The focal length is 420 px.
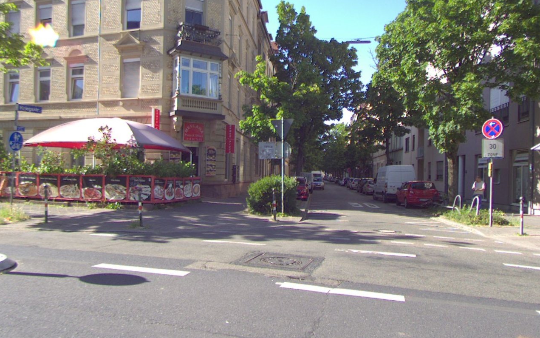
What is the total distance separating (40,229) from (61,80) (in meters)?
16.1

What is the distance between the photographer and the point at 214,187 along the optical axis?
23505 mm

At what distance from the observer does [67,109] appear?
2362 cm

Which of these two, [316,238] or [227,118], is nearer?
[316,238]

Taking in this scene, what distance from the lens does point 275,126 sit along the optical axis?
49.4ft

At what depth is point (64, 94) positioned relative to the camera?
23700 mm

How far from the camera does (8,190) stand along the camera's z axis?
1725cm

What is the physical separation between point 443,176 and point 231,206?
53.1 ft

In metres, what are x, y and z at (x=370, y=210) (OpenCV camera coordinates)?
(4.50, 1.80, 19.43)

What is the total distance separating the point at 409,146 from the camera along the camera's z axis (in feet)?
151

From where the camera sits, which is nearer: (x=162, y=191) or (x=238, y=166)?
(x=162, y=191)

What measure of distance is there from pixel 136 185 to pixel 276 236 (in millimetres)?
7726

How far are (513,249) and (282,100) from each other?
13497mm

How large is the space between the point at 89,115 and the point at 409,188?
59.1 ft

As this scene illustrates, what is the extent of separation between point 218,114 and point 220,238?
14004 mm

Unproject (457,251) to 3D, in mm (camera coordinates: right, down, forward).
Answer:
(3684, 1563, 8579)

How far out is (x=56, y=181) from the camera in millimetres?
16559

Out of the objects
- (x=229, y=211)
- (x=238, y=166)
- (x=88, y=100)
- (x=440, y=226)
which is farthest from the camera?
(x=238, y=166)

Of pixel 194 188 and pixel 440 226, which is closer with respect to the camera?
pixel 440 226

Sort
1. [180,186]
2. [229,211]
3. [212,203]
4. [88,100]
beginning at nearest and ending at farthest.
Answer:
1. [229,211]
2. [180,186]
3. [212,203]
4. [88,100]

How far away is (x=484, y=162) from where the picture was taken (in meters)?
26.0

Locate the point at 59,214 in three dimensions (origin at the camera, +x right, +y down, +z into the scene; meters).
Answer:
(-6.82, 1.43, 13.24)

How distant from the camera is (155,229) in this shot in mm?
10688
